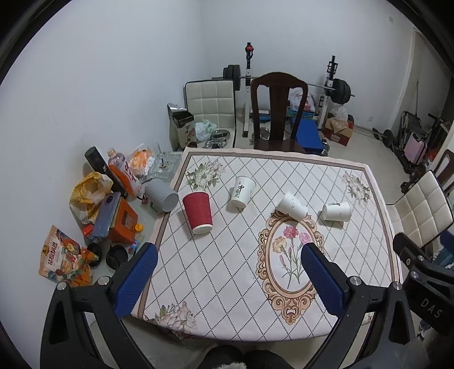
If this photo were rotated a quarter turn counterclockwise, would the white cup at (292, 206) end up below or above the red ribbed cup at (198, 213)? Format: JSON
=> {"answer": "above"}
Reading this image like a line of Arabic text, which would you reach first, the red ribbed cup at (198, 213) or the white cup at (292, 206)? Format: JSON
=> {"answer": "the white cup"}
